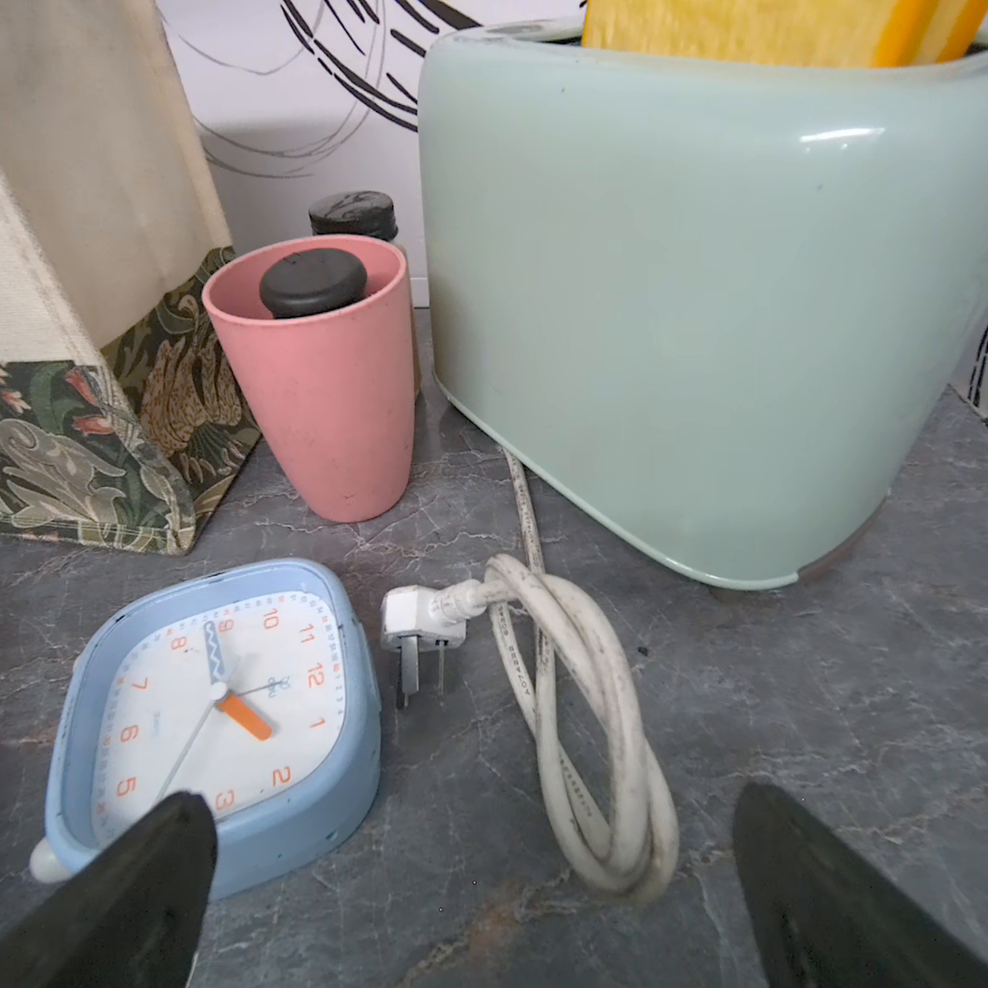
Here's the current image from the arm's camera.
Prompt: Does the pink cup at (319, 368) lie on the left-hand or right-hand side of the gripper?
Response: Left.

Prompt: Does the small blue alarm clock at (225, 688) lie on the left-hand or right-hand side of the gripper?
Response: Left.

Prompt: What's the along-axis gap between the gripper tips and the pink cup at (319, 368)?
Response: Still 139 mm.

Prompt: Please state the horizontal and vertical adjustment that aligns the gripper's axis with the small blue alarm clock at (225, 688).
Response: Move 81 mm left and 45 mm down.

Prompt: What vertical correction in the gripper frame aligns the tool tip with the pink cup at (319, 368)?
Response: Go 36 mm up.

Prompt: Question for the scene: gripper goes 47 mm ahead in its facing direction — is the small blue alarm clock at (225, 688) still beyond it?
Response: Yes.

